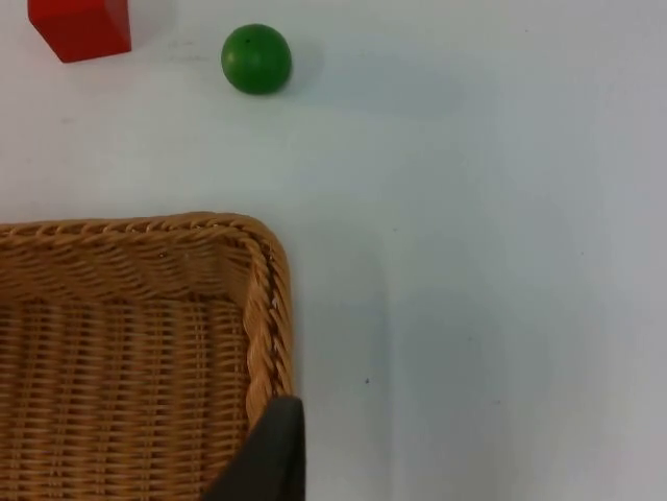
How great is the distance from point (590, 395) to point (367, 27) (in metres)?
0.280

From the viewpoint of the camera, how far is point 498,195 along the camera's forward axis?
0.397m

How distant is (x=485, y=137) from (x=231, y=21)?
0.197 meters

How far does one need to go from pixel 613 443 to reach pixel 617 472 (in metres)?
0.015

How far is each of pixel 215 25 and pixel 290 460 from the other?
0.420m

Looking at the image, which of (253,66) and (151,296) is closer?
(151,296)

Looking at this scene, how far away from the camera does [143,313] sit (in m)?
0.376

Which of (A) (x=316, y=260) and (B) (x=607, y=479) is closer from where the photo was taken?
(B) (x=607, y=479)

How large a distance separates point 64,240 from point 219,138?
0.133 meters

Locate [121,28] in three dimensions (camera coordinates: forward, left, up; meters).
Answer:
(0.435, 0.143, 0.163)

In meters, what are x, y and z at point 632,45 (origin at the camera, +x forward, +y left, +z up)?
(0.427, -0.200, 0.149)

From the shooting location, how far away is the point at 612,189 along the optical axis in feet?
1.291

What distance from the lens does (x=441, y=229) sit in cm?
39.2

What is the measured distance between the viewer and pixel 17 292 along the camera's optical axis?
37.4 cm

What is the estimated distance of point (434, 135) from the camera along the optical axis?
41.4cm

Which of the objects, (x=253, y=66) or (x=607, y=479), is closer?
(x=607, y=479)

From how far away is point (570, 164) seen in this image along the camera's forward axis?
401 millimetres

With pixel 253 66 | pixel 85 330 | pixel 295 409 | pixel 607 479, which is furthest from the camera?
pixel 253 66

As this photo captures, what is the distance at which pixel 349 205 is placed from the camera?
1.315 feet

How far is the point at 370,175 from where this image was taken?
1.334 feet

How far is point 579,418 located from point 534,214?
0.402 ft

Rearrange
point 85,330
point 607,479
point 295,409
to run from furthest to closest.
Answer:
point 85,330, point 607,479, point 295,409

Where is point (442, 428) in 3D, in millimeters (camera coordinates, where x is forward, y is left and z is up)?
(352, -61, -88)
